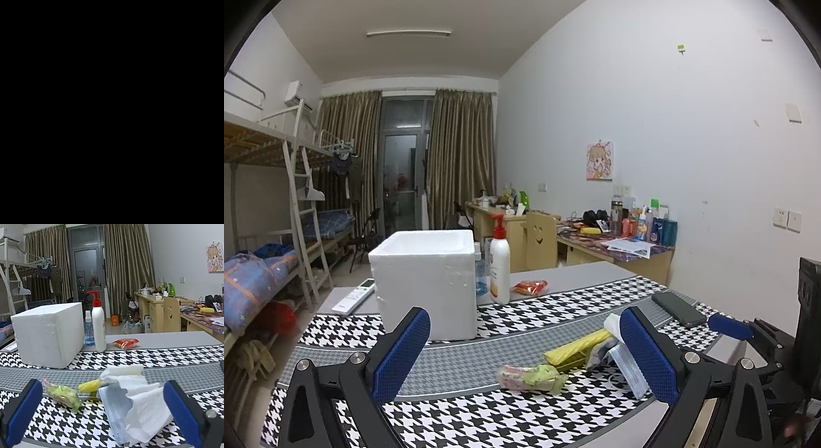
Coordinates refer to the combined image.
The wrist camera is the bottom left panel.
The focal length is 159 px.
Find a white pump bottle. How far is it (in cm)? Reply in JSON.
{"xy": [98, 322], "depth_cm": 48.9}
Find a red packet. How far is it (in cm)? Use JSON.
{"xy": [126, 343], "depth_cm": 51.9}
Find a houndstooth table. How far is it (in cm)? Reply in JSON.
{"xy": [167, 354], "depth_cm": 45.6}
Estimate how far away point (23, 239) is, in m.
3.439
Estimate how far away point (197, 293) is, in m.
1.665
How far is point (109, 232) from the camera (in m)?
3.333
